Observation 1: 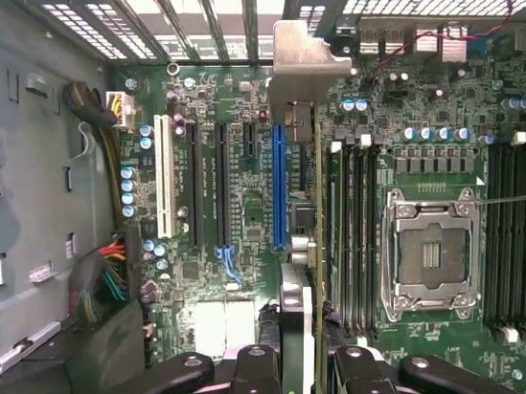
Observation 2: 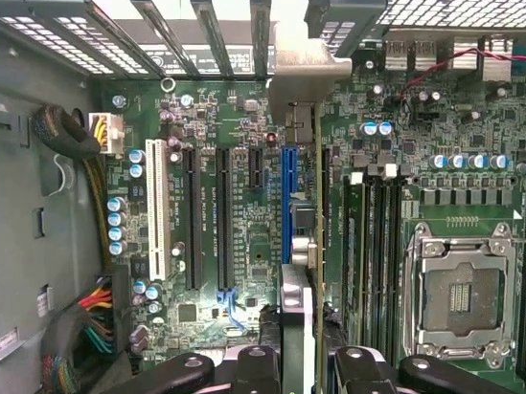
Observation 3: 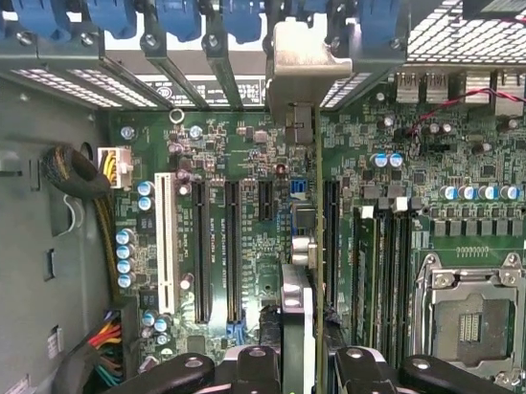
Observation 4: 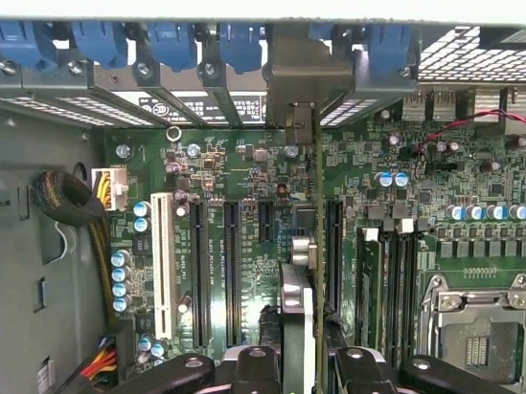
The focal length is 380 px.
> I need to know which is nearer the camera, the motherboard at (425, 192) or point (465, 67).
point (465, 67)
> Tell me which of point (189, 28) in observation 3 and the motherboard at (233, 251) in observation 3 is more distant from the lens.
the motherboard at (233, 251) in observation 3
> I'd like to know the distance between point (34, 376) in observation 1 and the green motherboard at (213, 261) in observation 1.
14.0 cm
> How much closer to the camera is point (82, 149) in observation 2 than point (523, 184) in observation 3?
5.1 cm
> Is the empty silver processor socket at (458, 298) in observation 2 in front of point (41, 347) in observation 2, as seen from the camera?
no
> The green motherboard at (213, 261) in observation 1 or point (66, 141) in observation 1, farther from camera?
the green motherboard at (213, 261) in observation 1
